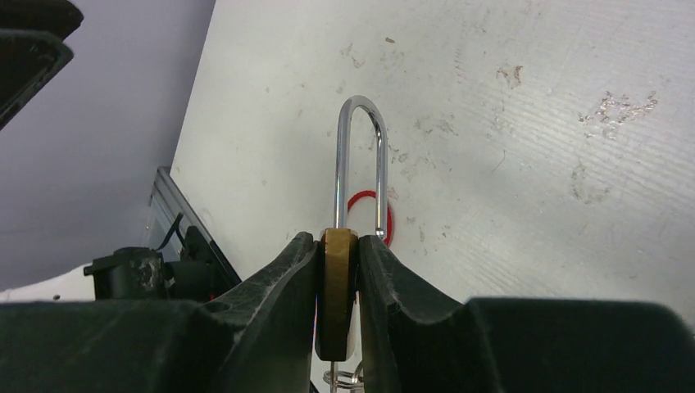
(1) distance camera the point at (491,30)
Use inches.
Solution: 10 inches
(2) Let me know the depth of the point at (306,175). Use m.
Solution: 0.40 meters
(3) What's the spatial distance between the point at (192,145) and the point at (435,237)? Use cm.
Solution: 49 centimeters
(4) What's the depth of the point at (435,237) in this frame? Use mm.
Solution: 290 millimeters
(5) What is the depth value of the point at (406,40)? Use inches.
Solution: 13 inches
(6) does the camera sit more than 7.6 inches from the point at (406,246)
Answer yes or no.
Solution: yes
